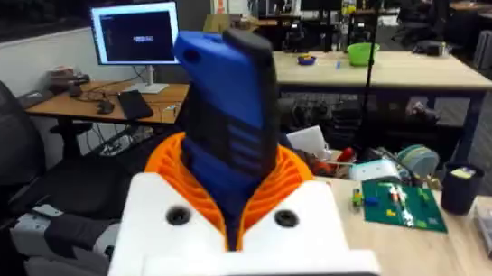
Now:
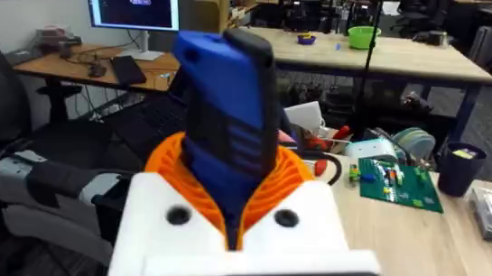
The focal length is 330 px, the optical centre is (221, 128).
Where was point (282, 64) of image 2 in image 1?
[284, 86]
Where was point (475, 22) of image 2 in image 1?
[475, 27]
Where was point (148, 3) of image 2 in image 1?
[151, 39]
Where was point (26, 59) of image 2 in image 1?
[38, 100]
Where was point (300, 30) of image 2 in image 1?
[300, 50]
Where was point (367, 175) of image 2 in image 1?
[371, 198]
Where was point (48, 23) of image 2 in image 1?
[57, 64]
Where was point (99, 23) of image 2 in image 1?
[106, 61]
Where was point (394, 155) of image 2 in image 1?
[397, 175]
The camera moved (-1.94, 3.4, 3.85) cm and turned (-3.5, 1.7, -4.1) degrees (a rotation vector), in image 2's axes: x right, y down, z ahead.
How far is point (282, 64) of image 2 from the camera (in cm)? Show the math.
Same point in image 1: (284, 86)
Lens distortion: small
Corrected for the turn = (284, 86) rotated by (3.5, -1.7, 4.1) degrees = (278, 70)
Parallax in y = 70 − 64 = 6 px, too small to triangulate
Estimated depth ≈ 215.8 cm
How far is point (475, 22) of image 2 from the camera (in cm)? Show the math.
Same point in image 1: (475, 27)
Lens distortion: small
Corrected for the turn = (475, 27) rotated by (3.5, -1.7, 4.1) degrees = (472, 25)
Parallax in x = 472 − 475 = -3 px, too small to triangulate
Estimated depth ≈ 517.2 cm
